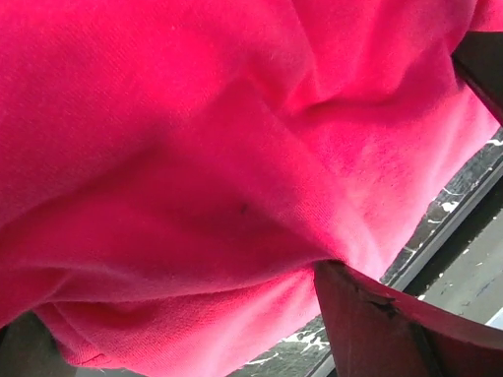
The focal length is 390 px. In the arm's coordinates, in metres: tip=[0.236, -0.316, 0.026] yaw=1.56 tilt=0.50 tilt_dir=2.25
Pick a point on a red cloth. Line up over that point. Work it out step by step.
Red cloth: at (134, 153)
Where the gripper would land: (204, 263)
Offset right in the image ≈ -0.027 m
Offset up in the image ≈ 0.057 m
Image right, in the arm's axes = (cos(yaw), sin(yaw)) = (cos(1.56), sin(1.56)) = (0.011, 1.000)
Image up, in the arm's axes = (-sin(yaw), cos(yaw)) = (-1.000, 0.011)
Move = offset right × image right + offset up × image up = -0.027 × (0.011, 1.000) + 0.057 × (-1.000, 0.011) = (-0.057, -0.026) m
Goal = tip + move = (0.236, -0.316) + (-0.057, -0.026) = (0.179, -0.342) m
Length of the move = √((-0.057)² + (-0.026)²) = 0.063 m
Lined up before the move (within 0.02 m)? 0.063 ≥ 0.02, so no
